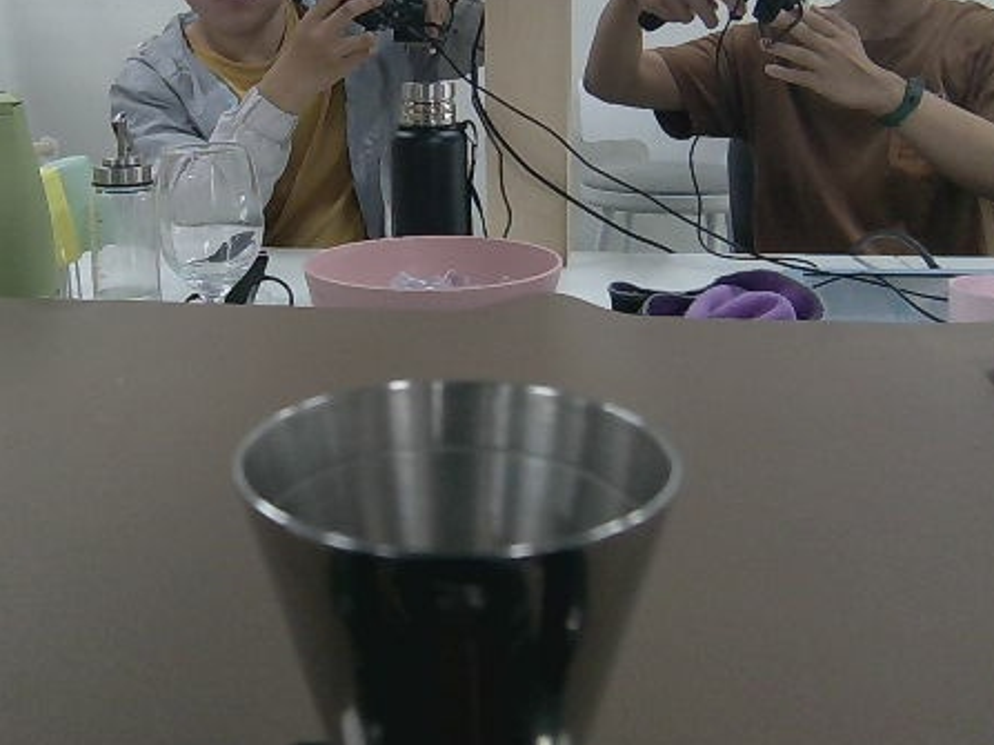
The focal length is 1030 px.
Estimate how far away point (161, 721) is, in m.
0.249
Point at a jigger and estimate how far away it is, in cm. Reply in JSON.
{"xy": [456, 530], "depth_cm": 13.1}
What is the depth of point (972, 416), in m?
0.424
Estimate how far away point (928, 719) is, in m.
0.240
